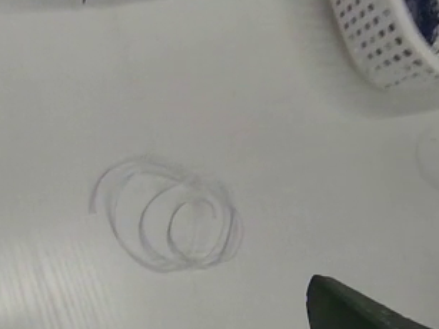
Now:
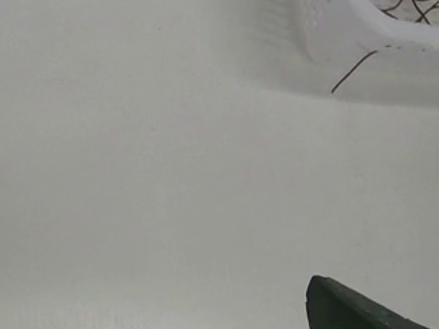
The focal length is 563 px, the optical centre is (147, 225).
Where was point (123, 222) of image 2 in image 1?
out of view
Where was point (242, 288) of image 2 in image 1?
[28, 230]
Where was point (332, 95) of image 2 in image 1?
[86, 4]
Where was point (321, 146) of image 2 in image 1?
[88, 61]
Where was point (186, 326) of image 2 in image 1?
out of view
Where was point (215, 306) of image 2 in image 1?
[2, 256]
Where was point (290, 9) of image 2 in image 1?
out of view
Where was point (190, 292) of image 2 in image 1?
out of view
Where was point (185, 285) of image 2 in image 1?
out of view
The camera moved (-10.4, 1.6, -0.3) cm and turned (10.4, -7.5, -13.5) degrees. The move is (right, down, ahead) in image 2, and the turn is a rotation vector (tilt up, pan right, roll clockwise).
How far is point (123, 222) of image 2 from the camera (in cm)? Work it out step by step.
In image 1: out of view, so can't triangulate
Depth: about 37.6 cm
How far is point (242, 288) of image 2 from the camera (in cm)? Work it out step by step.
In image 1: (28, 230)
Lens distortion: small
Corrected for the turn = (28, 230) rotated by (-10.4, 7.5, 13.5) degrees = (92, 312)
Parallax in x = 92 - 242 = -150 px
Pixels from centre = 92 - 147 = -55 px
Depth = (focal length * move right - pixels from centre * move ahead) / parallax = (563 * (-10.4) - (-55) * (-0.3)) / (-150) = (-5855.2 - 16.5) / (-150) = -5871.7 / (-150) = 39.1 cm
